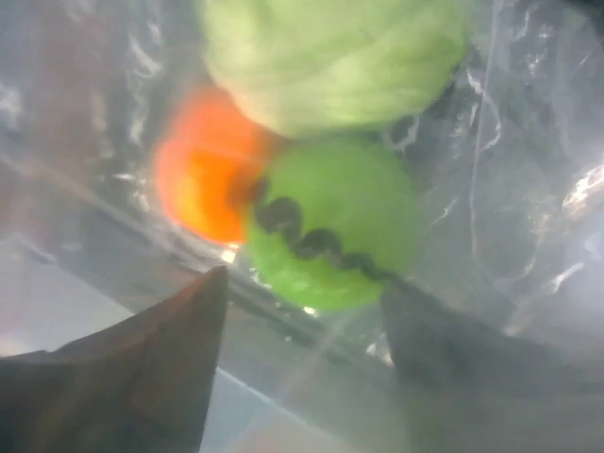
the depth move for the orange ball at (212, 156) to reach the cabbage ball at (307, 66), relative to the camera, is closer
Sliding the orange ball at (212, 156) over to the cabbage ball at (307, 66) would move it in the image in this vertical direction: up.
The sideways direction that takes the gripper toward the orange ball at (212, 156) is left.
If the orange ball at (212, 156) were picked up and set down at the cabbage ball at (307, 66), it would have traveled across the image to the right.
